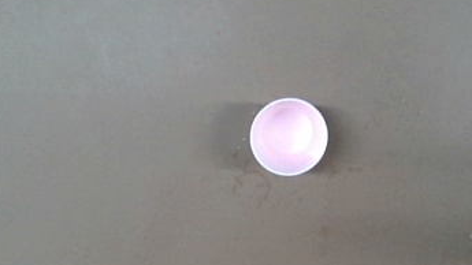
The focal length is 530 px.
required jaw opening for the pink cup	82 mm
